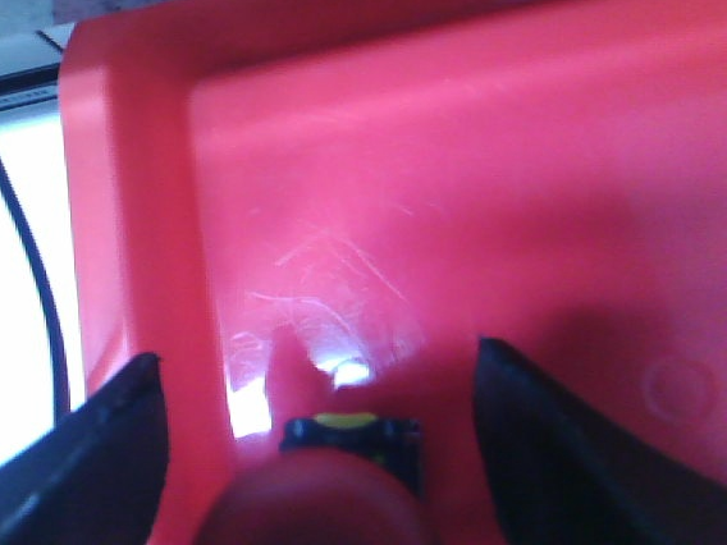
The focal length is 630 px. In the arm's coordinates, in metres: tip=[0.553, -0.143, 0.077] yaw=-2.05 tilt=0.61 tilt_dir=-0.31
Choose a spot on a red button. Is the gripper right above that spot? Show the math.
Red button: pixel (315, 499)
Going straight down, the gripper lands at: (351, 390)
Error right in the image ≈ -0.007 m
Error up in the image ≈ -0.022 m
Image right, in the arm's axes = (cos(yaw), sin(yaw)) = (cos(-2.05), sin(-2.05)) = (-0.461, -0.887)
Image up, in the arm's axes = (-sin(yaw), cos(yaw)) = (0.887, -0.461)
Move = error right × image right + error up × image up = -0.007 × (-0.461, -0.887) + (-0.022) × (0.887, -0.461) = (-0.016, 0.016) m
Goal = tip + move = (0.553, -0.143) + (-0.016, 0.016) = (0.537, -0.127) m
Distance to move = √((-0.016)² + 0.016²) = 0.023 m
Lined up (within 0.02 m)? 0.023 ≥ 0.02, so no
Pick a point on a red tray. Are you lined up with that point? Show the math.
Red tray: pixel (446, 161)
Going straight down, the gripper lands at: (351, 390)
Error right in the image ≈ 0.028 m
Error up in the image ≈ 0.059 m
Image right, in the arm's axes = (cos(yaw), sin(yaw)) = (cos(-2.05), sin(-2.05)) = (-0.461, -0.887)
Image up, in the arm's axes = (-sin(yaw), cos(yaw)) = (0.887, -0.461)
Move = error right × image right + error up × image up = 0.028 × (-0.461, -0.887) + 0.059 × (0.887, -0.461) = (0.039, -0.052) m
Goal = tip + move = (0.553, -0.143) + (0.039, -0.052) = (0.592, -0.195) m
Distance to move = √(0.039² + (-0.052)²) = 0.065 m
Lined up (within 0.02 m)? 0.065 ≥ 0.02, so no
